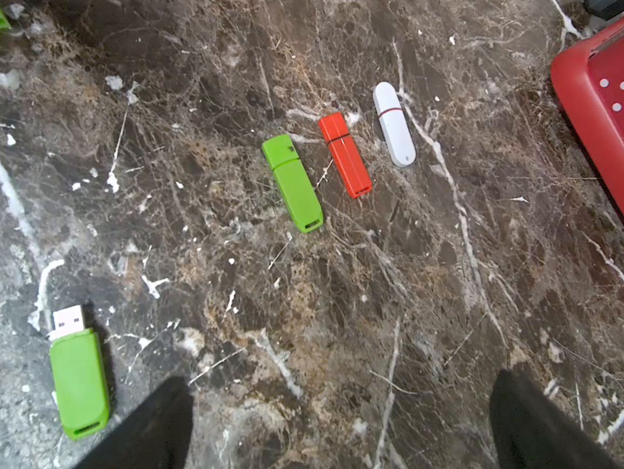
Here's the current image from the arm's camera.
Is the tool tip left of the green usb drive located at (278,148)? no
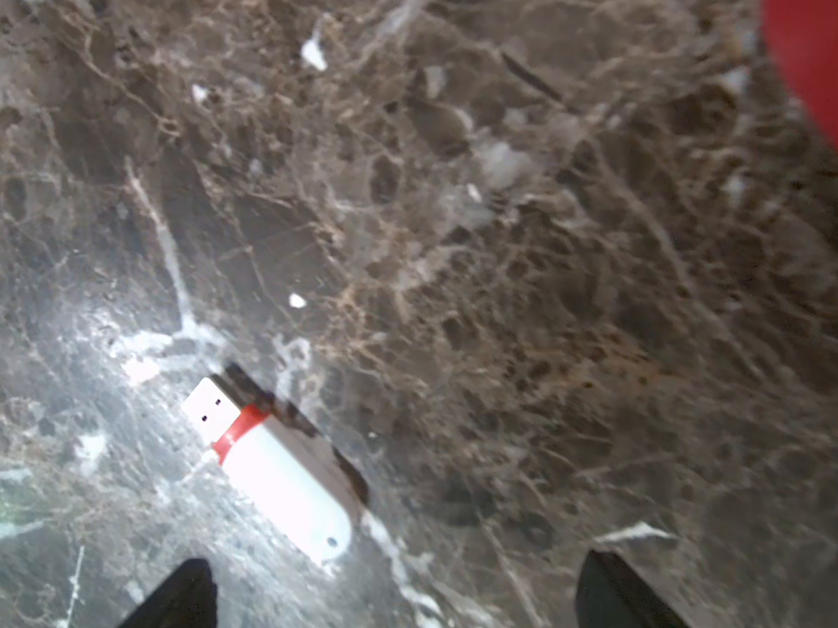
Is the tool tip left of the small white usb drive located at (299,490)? no
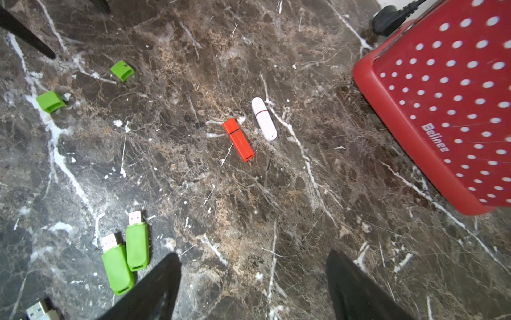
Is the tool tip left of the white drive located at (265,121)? yes
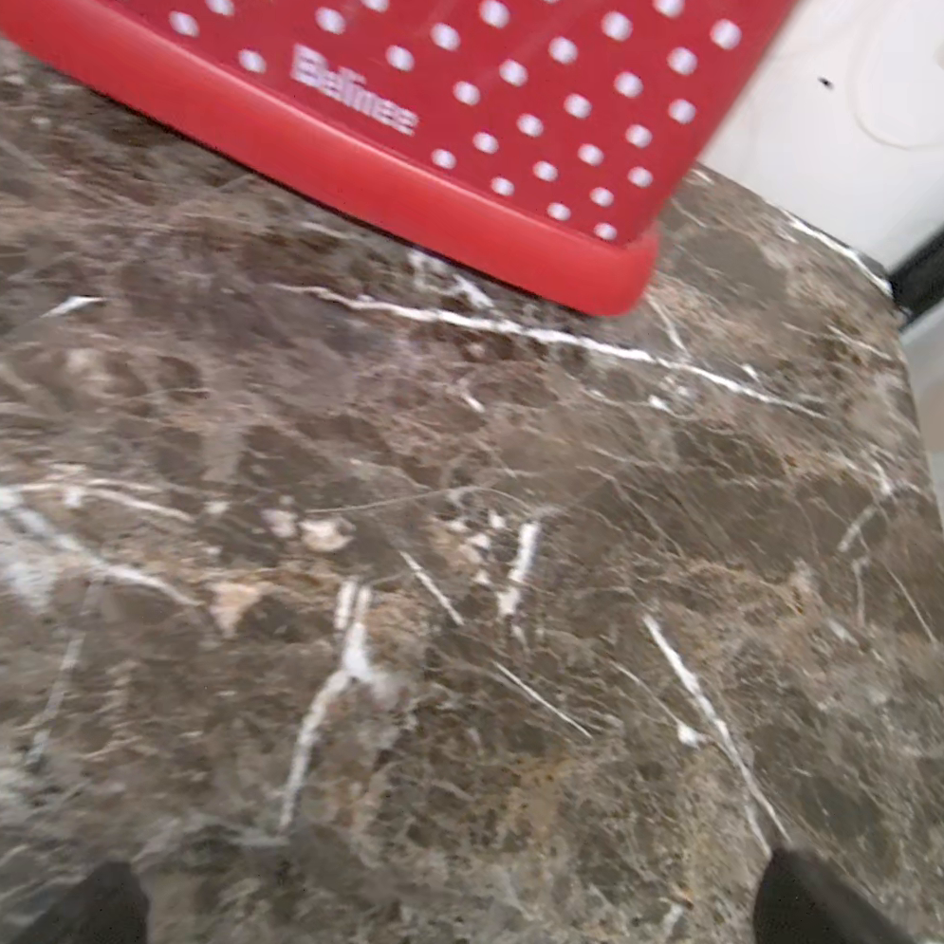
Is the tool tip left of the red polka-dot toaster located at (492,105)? yes
